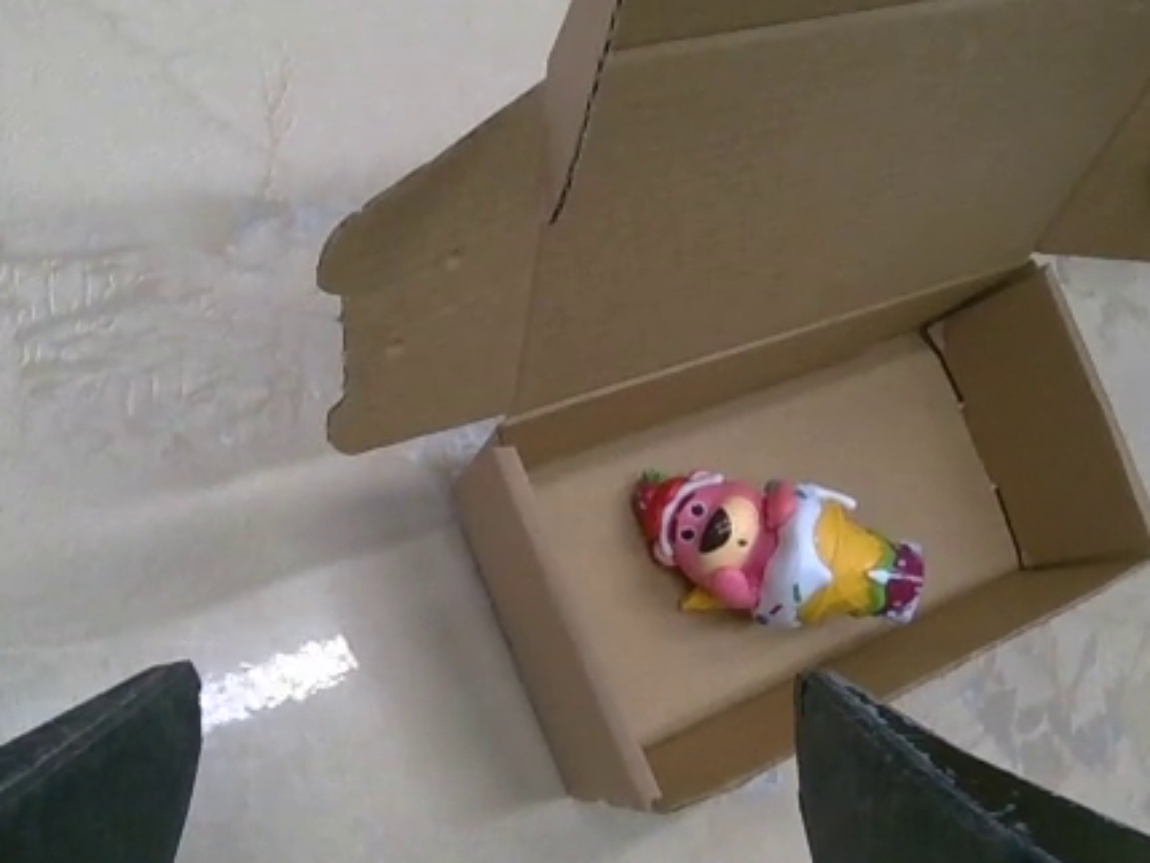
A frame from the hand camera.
- estimated 3D distance, the box located at 840,95 to the small colourful toy located at 781,553 (inches): 5
- farther object (the small colourful toy | the box): small colourful toy
- the small colourful toy overall length (inches): 3
